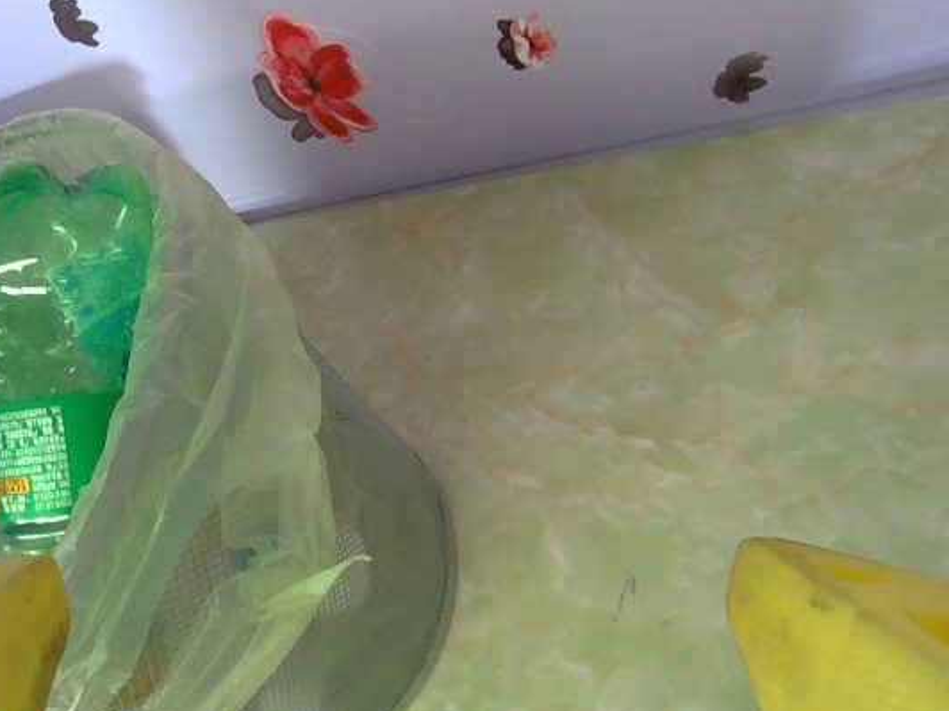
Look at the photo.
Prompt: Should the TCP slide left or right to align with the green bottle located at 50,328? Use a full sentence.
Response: For alignment with the green bottle located at 50,328, the direction of travel is left.

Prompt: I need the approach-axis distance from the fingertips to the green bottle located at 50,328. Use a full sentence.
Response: The forward distance from the fingertips along the tool axis to the green bottle located at 50,328 is 10.8 centimeters.

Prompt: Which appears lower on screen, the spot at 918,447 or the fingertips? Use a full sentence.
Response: In the camera image, the fingertips appear lower than the spot at 918,447.

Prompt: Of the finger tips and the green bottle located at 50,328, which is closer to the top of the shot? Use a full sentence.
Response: The green bottle located at 50,328 is nearer the top of the shot than the finger tips.

